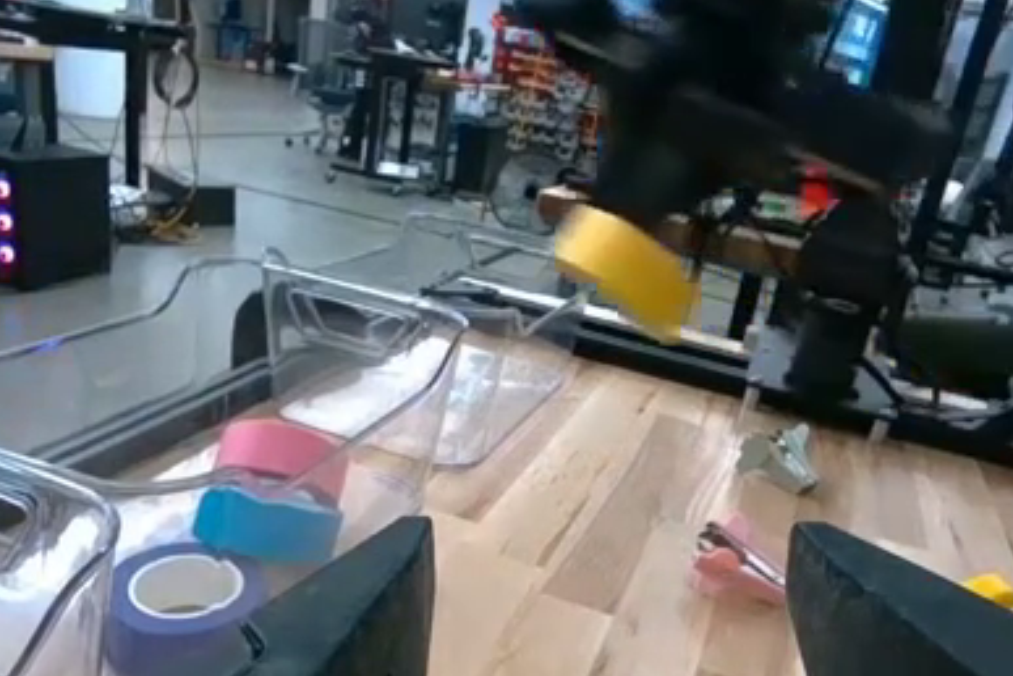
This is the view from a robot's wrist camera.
Q1. Please tell me how long the blue tape roll at pixel 281,527 is. [centimetres] Round it.
A1. 6

Q2. I'm wondering whether the blue tape roll at pixel 281,527 is less wide than 1.8 cm. Answer yes or no.
A2. No.

Q3. the purple tape roll at pixel 187,590 vs the pink stapler remover at pixel 734,572, which is further away
A3. pink stapler remover

Q4. How far from the camera would you say the blue tape roll at pixel 281,527 is (centimetres)? Round it.
A4. 37

